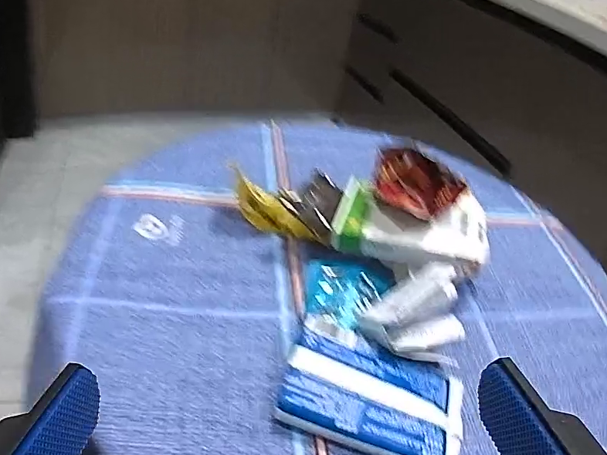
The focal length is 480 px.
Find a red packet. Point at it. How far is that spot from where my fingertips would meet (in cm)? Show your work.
Where the fingertips would meet: pixel (293, 363), depth ≈ 13.1 cm
Red packet: pixel (418, 180), depth ≈ 38.9 cm
Ahead = object depth - fingertip depth = 38.9 - 13.1 = 25.8 cm
Right of the fingertips ≈ 10.5 cm
Down from the fingertips ≈ -8.4 cm
Distance = sqrt(ahead^2 + right^2 + down^2) = sqrt(25.8^2 + 10.5^2 + (-8.4)^2) = 29.1 cm
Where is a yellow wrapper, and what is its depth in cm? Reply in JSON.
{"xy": [263, 203], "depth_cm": 42.5}
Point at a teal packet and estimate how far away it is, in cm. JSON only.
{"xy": [340, 288], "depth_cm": 39.1}
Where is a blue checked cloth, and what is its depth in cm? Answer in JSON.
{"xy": [167, 308], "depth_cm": 34.9}
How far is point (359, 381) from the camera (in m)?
0.29
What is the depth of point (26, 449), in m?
0.07
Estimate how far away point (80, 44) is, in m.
1.51
